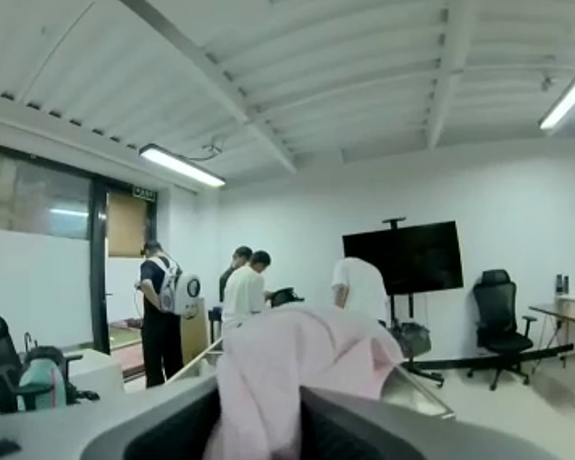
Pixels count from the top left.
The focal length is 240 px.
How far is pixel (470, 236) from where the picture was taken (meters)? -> Around 2.63 metres
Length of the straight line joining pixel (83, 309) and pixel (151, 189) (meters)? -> Around 1.93 metres
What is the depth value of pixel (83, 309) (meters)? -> Around 2.17 metres
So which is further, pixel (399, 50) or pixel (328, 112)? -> Pixel (328, 112)
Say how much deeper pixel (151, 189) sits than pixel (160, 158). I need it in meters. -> Around 1.13 metres
